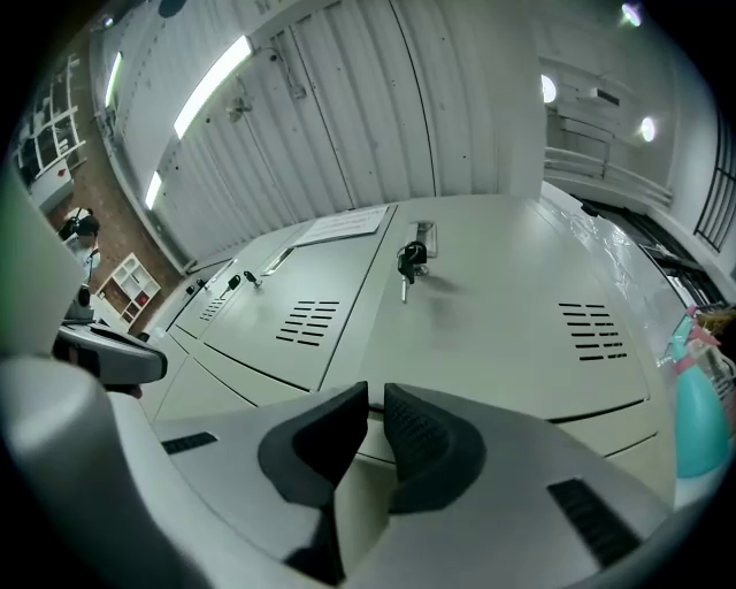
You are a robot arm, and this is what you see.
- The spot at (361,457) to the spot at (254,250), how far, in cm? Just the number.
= 61.9
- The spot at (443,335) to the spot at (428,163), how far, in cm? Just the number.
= 154.9
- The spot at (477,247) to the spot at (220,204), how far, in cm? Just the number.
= 312.6
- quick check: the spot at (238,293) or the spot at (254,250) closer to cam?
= spot at (238,293)
